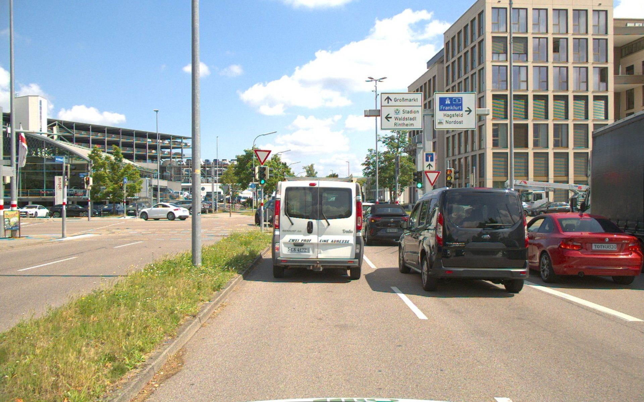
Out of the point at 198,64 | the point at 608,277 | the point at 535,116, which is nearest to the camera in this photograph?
the point at 198,64

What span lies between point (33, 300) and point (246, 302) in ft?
11.3

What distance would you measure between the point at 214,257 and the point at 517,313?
687 centimetres

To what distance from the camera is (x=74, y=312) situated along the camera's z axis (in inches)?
261

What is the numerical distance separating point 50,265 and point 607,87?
2870 inches

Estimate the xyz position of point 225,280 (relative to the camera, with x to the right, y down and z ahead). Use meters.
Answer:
(-1.69, 1.31, 8.97)

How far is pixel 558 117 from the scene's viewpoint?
229ft

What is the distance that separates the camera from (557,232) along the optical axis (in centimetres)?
1136

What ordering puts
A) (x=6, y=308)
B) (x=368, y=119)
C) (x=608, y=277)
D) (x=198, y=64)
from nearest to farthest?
(x=6, y=308)
(x=198, y=64)
(x=608, y=277)
(x=368, y=119)

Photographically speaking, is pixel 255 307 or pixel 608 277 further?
pixel 608 277

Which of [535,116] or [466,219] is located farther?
[535,116]

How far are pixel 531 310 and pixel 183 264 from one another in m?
6.20

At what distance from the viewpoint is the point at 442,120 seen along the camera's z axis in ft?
87.5

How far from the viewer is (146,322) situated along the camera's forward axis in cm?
611

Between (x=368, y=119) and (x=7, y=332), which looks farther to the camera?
(x=368, y=119)

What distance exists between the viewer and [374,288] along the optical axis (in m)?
9.99

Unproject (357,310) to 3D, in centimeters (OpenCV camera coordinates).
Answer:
(44, 157, 795)

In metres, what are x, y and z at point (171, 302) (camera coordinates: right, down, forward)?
(-1.97, 1.26, 6.84)

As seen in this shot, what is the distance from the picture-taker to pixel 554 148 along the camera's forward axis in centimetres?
6962

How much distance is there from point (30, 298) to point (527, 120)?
2698 inches

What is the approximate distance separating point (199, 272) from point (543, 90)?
68149 mm

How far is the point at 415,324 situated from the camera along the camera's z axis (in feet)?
23.3

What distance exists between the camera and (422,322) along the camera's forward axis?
7.21 meters
